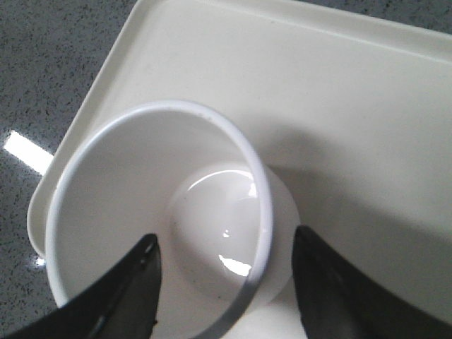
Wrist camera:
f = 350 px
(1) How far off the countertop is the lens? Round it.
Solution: 20 cm
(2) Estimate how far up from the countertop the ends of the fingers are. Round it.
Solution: 9 cm
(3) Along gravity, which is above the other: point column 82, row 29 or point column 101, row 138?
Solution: point column 101, row 138
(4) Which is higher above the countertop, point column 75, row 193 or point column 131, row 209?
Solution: point column 75, row 193
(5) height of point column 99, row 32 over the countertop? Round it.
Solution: 0 cm
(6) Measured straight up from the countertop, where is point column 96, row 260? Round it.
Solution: 7 cm
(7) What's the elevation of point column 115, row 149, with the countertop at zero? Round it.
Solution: 8 cm
